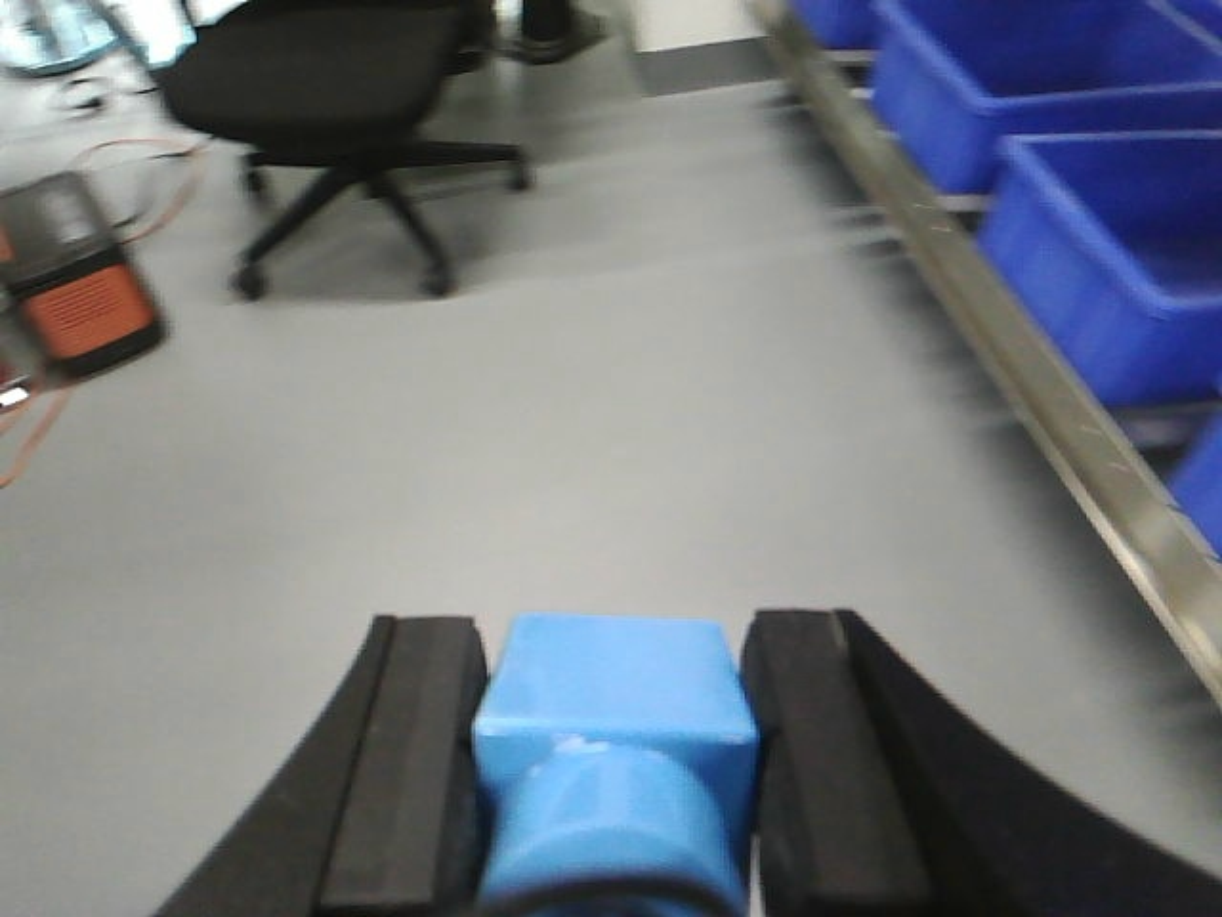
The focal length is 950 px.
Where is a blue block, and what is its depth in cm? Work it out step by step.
Location: (617, 740)
Opposite edges: (476, 751), (755, 766)
Apparent size = √((755 − 476)² + (766 − 751)²) = 279 px
Real size ≈ 3.0 cm
Distance from the camera = focal length × real size ÷ apparent size = 950 × 3.0 ÷ 279 = 10.2 cm
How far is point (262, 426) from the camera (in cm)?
167.1
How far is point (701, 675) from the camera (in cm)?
11.4
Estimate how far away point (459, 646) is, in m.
0.114
